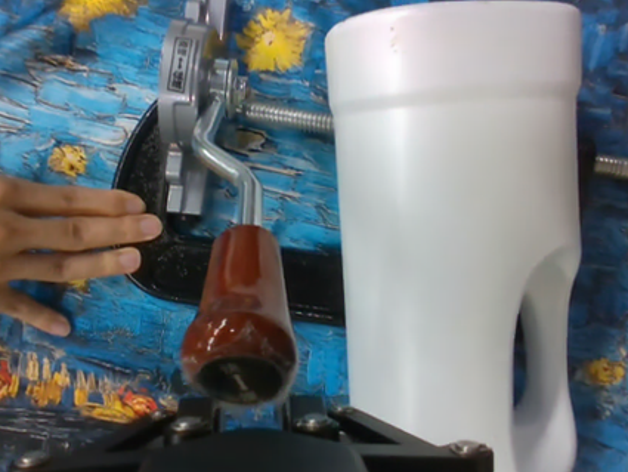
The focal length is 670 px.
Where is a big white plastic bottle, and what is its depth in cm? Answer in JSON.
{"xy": [455, 74], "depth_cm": 30.6}
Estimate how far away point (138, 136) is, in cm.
43.2
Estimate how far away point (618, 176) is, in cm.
41.4
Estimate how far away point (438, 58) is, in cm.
30.5
